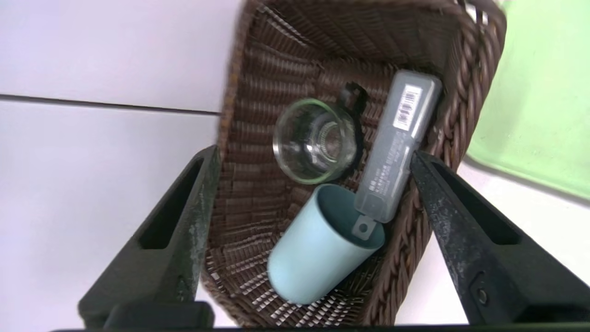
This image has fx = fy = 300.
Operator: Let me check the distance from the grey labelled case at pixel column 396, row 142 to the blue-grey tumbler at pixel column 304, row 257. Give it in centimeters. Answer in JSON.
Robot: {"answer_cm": 11.4}
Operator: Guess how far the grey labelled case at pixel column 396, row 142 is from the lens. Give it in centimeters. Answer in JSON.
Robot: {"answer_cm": 20.7}
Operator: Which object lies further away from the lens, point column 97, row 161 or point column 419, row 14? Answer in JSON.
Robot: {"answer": "point column 97, row 161"}
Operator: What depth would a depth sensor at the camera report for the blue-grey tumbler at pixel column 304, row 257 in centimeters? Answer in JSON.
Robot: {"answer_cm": 23.8}
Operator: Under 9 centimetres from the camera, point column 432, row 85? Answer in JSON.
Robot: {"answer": false}
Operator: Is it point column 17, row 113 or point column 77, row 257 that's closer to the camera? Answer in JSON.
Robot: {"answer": "point column 17, row 113"}
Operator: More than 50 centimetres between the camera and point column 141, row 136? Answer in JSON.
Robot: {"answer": false}
